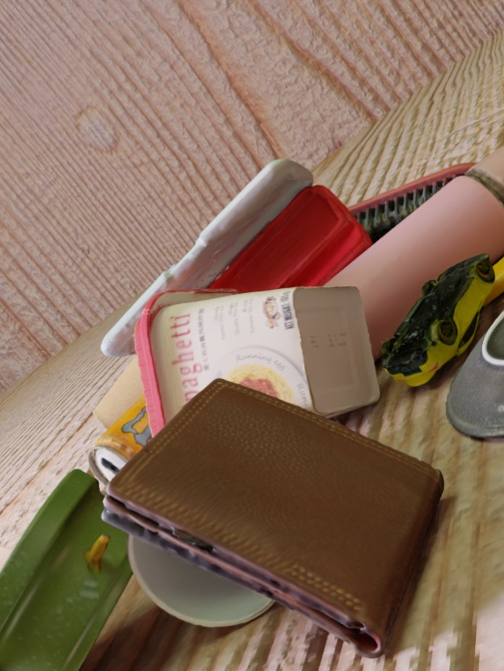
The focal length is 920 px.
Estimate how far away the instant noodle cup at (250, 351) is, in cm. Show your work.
Endpoints: (139, 365), (371, 343)
Physical span ≈ 14.9 cm
Span in the image = √((371 − 139)² + (365 − 343)²) = 233 px
Depth = focal length × physical span / span in the image = 920 × 14.9 / 233 = 58.8 cm
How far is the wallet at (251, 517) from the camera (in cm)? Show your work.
Endpoints: (145, 444), (415, 582)
Physical span ≈ 12.7 cm
Span in the image = √((415 − 145)² + (582 − 444)²) = 303 px
Depth = focal length × physical span / span in the image = 920 × 12.7 / 303 = 38.6 cm
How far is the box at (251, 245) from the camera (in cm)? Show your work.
Endpoints: (105, 356), (299, 164)
Physical span ≈ 20.2 cm
Span in the image = √((299 − 105)² + (356 − 164)²) = 273 px
Depth = focal length × physical span / span in the image = 920 × 20.2 / 273 = 68.1 cm
